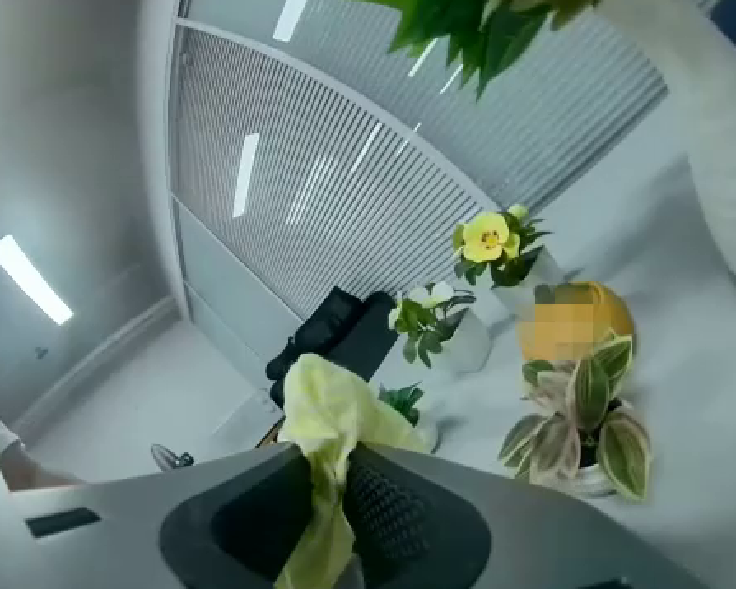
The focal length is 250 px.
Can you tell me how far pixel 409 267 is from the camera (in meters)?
0.907

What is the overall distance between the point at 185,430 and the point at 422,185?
11.120ft

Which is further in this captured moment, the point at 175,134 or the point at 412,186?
the point at 175,134

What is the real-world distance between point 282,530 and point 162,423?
345.4 centimetres

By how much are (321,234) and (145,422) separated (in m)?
3.132

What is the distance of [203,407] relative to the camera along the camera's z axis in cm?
249.8

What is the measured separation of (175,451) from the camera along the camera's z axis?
6.644 feet

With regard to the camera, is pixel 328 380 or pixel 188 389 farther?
pixel 188 389

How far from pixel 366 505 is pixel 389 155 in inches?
32.43

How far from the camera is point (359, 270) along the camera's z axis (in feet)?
3.369

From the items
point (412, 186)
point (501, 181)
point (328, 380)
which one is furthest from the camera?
point (412, 186)

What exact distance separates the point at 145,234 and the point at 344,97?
2562 mm

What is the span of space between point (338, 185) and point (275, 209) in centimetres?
37.3

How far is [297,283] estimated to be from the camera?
1281 mm

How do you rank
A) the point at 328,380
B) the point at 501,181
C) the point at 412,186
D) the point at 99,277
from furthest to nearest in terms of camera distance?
the point at 99,277
the point at 412,186
the point at 501,181
the point at 328,380

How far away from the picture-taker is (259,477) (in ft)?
0.199

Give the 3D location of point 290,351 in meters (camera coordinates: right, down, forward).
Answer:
(-0.491, 0.363, 1.503)

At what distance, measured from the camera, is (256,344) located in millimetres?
2067

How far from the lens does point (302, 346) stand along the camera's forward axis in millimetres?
1047

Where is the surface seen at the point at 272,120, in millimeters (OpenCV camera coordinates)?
(-341, -680, 818)

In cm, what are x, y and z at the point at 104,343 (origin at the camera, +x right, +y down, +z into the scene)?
(-315.6, 52.1, 196.8)

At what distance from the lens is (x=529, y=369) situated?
0.146m

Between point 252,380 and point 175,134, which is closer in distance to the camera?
point 175,134
